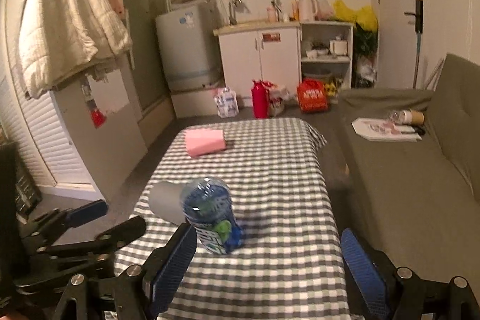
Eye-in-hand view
So to get the bottle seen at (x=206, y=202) to the pink box seen at (x=202, y=141), are we moving it closer to the camera or farther from the camera? Answer: Farther.
With the gripper camera view in mind, would the pink box seen at (x=202, y=141) be narrower than 0.025 metres? (Y/N) Answer: N.
To drag the pink box seen at (x=202, y=141) across to the bottle, does it go up or down in the image? Answer: Down.
